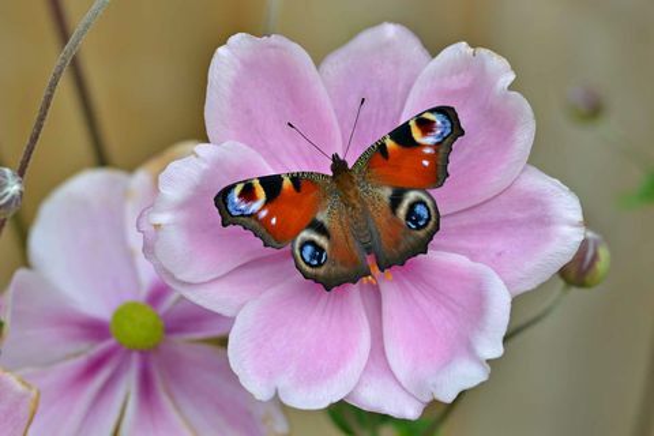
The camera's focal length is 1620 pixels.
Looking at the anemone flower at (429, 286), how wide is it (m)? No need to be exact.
about 0.09 m
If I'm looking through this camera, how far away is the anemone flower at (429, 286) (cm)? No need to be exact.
about 35 cm
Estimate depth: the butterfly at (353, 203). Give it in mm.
about 326 mm
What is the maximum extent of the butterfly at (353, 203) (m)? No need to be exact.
about 0.05 m
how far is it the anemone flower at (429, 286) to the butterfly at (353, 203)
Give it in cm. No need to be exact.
about 4 cm
